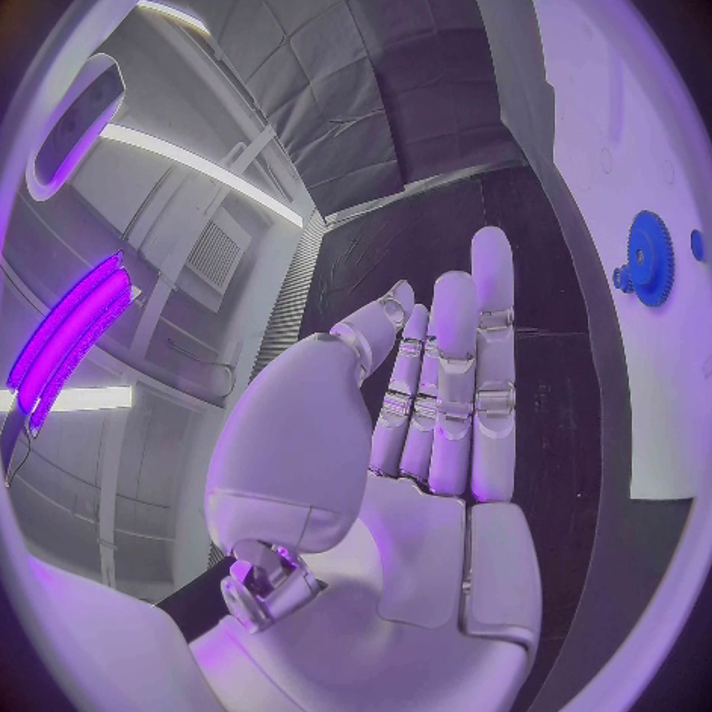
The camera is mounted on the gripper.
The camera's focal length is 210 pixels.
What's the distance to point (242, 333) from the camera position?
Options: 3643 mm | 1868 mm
1868 mm
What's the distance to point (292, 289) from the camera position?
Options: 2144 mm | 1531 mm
1531 mm
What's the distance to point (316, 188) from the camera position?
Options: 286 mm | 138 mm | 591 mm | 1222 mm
1222 mm
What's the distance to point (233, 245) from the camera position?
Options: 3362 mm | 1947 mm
1947 mm
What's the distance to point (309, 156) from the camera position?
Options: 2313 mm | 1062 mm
1062 mm
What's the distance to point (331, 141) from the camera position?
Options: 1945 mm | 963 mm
963 mm
